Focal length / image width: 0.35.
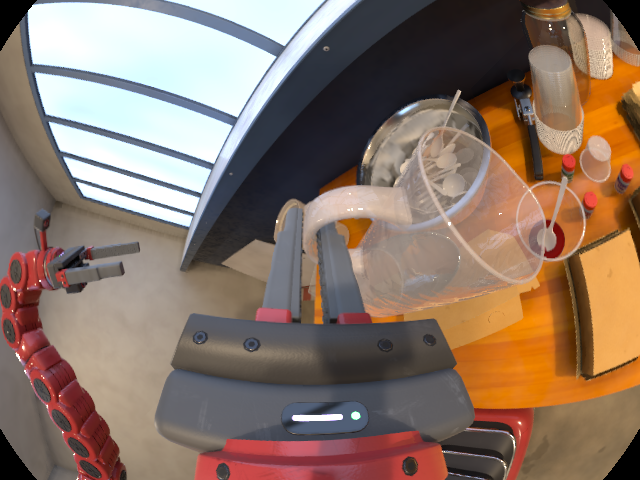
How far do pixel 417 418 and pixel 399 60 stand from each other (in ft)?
1.567

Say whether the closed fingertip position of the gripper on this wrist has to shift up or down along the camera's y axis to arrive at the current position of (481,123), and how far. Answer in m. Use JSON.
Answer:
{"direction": "up", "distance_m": 0.143}

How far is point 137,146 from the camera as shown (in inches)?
28.58

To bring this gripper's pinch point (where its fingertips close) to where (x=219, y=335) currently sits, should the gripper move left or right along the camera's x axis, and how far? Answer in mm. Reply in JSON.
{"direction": "left", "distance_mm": 20}

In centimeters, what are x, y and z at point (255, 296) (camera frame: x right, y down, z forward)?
(-65.6, 57.4, 216.3)

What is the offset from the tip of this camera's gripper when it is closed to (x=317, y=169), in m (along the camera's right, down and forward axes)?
(0.000, -0.197, 0.484)

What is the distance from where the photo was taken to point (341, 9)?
18.1 cm

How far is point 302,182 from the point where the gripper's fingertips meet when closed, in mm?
580

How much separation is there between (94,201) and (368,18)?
6.828 feet

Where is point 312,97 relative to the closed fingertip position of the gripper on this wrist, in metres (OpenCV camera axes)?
(-0.003, -0.196, 0.119)

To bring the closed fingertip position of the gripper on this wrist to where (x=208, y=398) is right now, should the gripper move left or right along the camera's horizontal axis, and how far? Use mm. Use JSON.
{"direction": "left", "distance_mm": 17}

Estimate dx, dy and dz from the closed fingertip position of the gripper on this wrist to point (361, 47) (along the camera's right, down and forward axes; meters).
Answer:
(0.059, -0.224, 0.035)

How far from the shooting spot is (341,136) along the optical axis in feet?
1.699

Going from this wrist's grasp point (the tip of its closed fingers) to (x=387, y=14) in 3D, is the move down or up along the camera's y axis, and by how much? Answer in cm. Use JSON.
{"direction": "up", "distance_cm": 24.1}

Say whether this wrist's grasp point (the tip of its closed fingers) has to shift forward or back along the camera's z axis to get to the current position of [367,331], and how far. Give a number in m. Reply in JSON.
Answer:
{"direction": "back", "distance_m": 0.106}

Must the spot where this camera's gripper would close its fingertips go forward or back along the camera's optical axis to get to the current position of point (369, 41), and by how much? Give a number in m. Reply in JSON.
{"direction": "forward", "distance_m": 0.026}

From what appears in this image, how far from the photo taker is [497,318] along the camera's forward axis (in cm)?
20.2

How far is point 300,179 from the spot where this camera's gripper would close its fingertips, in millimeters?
568

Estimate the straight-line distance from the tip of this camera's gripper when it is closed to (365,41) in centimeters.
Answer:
23.7

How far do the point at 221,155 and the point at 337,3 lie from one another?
638 mm
